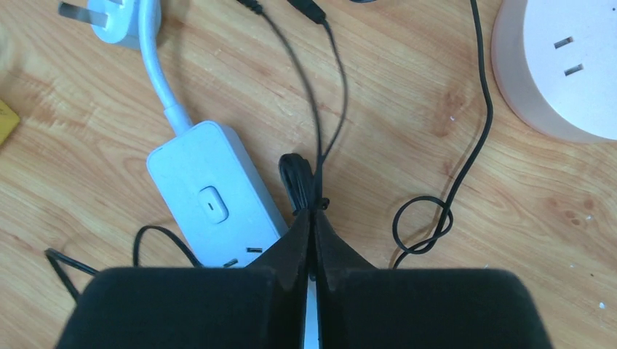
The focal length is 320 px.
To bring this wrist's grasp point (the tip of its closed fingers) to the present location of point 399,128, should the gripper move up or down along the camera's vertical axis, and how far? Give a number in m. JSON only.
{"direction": "up", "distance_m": 0.045}

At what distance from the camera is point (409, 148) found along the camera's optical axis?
172 millimetres

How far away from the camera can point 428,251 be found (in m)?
0.177

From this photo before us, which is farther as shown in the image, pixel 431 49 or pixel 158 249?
pixel 158 249

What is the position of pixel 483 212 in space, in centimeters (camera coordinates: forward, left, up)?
(17.2, -9.4, -1.9)

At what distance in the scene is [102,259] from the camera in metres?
0.191

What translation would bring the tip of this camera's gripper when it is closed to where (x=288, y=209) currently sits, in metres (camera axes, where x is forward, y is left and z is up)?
(0.030, 0.014, 0.001)

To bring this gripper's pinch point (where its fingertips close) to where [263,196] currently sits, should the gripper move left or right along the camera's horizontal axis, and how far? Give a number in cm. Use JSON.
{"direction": "left", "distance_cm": 2.4}

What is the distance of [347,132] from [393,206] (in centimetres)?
4.9

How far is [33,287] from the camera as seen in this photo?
19.6 centimetres

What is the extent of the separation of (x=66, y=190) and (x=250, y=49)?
14.0 centimetres

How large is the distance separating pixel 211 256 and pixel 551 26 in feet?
0.611

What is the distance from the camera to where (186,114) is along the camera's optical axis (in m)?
0.164

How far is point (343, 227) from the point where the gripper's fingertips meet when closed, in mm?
36

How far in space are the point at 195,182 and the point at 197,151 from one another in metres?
0.015

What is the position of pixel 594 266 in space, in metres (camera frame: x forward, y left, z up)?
(0.171, -0.155, -0.049)

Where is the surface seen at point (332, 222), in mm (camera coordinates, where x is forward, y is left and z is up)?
(179, -10, -26)

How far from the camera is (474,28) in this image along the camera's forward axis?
6.42 inches

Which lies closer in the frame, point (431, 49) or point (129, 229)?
point (431, 49)

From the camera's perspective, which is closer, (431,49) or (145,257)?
(431,49)

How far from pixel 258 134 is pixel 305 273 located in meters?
0.114

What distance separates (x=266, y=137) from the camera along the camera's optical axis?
0.176 metres

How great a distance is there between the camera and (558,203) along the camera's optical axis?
0.555ft

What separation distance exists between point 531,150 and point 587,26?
61 millimetres

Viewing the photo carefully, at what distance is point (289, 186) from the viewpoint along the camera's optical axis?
0.523 ft
